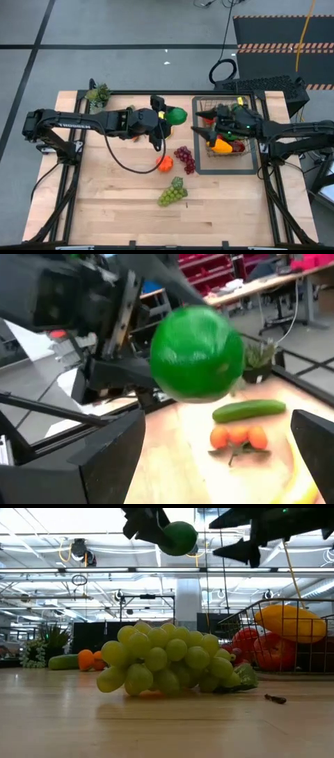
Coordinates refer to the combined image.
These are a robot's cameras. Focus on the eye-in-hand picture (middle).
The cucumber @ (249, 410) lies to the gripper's right.
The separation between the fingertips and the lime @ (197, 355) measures 36 millimetres.
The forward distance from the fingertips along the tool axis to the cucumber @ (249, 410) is 348 millimetres.
